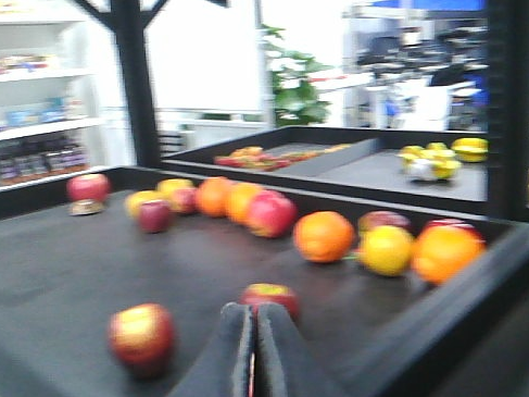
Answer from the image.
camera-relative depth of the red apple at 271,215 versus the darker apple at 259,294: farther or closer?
Farther

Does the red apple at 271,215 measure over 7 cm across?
Yes

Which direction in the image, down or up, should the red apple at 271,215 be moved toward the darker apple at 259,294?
Down

